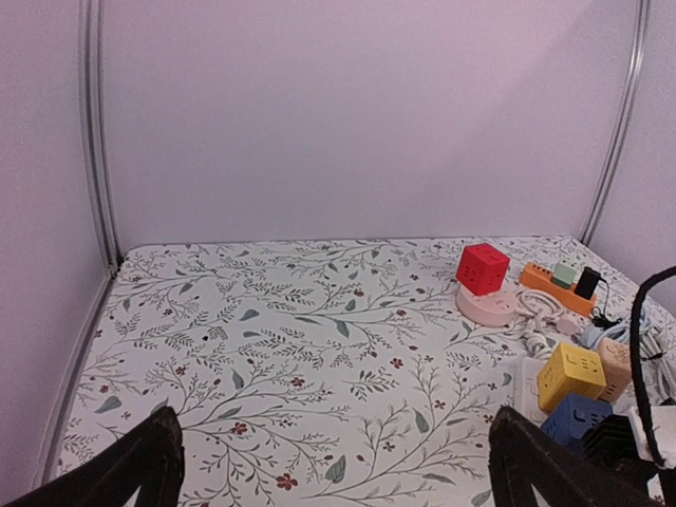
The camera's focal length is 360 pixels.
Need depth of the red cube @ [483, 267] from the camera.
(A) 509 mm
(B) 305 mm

(A) 509 mm

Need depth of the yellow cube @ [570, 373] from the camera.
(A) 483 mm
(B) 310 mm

(B) 310 mm

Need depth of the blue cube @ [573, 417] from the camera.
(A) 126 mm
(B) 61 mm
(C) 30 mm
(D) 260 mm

(D) 260 mm

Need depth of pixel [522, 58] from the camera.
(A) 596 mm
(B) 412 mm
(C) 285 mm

(A) 596 mm

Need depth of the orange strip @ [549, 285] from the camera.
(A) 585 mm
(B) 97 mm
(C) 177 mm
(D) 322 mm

(A) 585 mm

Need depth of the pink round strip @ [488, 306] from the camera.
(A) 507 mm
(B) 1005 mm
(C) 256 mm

(A) 507 mm

